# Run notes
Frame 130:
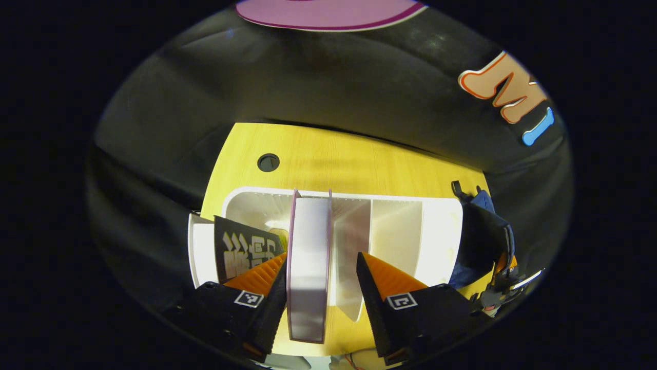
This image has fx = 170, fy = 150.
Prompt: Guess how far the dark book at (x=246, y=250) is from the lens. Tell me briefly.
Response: The dark book at (x=246, y=250) sits about 12.9 cm away.

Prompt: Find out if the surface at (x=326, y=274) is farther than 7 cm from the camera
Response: Yes

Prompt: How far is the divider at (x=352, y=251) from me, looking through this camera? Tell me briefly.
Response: It's roughly 21.9 cm from the lens.

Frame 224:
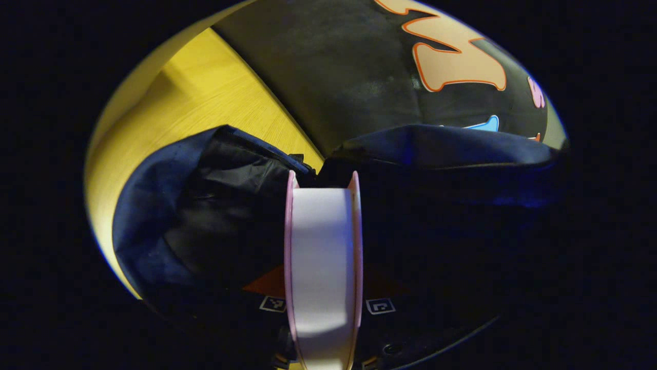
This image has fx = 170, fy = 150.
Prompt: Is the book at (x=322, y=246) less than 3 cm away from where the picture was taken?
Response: No

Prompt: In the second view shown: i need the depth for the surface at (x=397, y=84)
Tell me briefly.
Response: I'd say 24.7 cm.

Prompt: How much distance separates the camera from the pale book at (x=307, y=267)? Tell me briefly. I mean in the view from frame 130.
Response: 9.8 cm, roughly.

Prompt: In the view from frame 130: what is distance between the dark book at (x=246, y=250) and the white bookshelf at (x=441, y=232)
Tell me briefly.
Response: Around 26.8 cm, point to point.

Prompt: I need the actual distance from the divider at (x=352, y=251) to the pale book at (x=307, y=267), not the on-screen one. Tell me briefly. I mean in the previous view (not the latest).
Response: Estimated: 13.6 cm.

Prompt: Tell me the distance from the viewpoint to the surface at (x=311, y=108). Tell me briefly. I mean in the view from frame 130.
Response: 30.1 cm or so.

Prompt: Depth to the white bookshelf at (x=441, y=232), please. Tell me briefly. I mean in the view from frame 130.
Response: Around 21.0 cm.

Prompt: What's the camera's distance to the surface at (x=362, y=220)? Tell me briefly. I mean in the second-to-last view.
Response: Estimated at 20.1 cm.

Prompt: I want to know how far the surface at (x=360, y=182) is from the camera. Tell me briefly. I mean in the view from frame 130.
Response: I'd say 37.4 cm.

